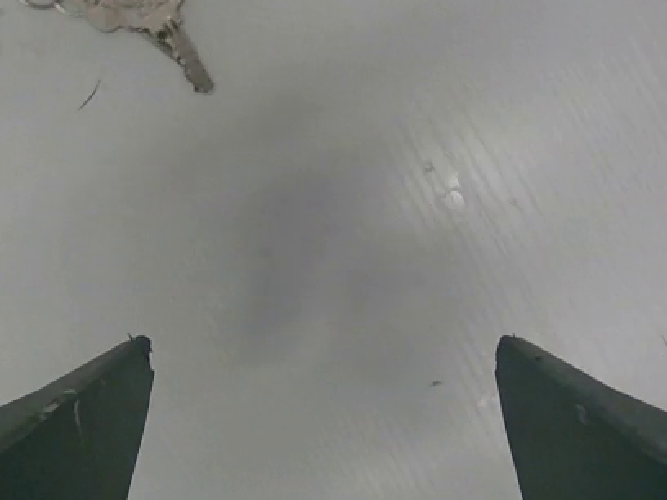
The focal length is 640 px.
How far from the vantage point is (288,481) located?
255mm

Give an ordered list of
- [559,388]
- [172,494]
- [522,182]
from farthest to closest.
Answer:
1. [172,494]
2. [522,182]
3. [559,388]

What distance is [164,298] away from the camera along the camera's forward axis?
0.251m

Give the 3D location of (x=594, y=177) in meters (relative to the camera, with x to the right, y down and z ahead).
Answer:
(0.096, -0.027, 0.236)

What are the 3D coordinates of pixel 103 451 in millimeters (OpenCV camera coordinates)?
(-42, 37, 115)

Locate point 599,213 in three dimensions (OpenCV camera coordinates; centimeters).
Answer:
(9.8, -1.3, 23.7)

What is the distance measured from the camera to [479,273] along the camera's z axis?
0.242 meters

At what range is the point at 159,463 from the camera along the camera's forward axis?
0.257m

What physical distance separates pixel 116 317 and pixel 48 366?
0.120 feet

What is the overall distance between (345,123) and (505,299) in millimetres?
90

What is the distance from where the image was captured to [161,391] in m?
0.254

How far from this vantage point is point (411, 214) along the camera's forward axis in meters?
0.242

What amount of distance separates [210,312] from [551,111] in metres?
0.149

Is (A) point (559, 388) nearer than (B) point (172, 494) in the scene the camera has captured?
Yes

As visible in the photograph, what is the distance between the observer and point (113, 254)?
0.250 meters

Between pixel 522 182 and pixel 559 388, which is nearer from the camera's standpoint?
pixel 559 388

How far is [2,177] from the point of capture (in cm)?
25.0

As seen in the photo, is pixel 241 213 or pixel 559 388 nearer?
pixel 559 388

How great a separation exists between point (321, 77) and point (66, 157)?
10.4 centimetres

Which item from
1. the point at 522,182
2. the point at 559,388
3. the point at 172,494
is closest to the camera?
the point at 559,388

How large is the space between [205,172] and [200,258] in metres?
0.033

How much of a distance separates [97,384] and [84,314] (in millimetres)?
152

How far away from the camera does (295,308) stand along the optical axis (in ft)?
0.813
